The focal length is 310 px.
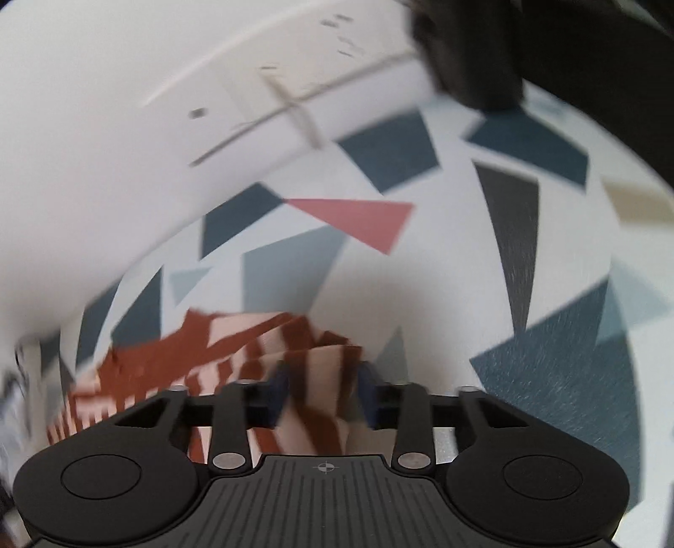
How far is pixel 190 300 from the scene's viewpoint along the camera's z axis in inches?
11.58

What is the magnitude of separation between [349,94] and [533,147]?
203 mm

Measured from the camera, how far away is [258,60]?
243 mm

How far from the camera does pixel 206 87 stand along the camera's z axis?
0.250 meters

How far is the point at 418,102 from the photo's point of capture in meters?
0.322

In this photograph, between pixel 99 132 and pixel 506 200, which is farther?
pixel 99 132

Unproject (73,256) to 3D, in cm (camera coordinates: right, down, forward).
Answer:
(-35.6, -5.4, 34.5)

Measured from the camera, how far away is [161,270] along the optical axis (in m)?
0.344

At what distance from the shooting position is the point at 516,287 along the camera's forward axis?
176 mm

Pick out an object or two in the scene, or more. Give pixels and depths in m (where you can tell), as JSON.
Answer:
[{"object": "striped sweater", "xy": [236, 346]}, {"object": "pink triangle", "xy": [358, 219], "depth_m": 0.257}]

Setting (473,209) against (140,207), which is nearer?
(473,209)

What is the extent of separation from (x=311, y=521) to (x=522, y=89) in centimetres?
38.6

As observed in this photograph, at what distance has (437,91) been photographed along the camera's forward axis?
1.025 feet

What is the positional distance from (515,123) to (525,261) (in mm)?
176

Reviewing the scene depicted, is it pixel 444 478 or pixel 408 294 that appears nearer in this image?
pixel 444 478

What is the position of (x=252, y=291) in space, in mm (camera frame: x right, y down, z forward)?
(-59, -2, 264)

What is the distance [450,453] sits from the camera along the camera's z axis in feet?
0.432

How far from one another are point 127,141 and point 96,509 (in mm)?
353
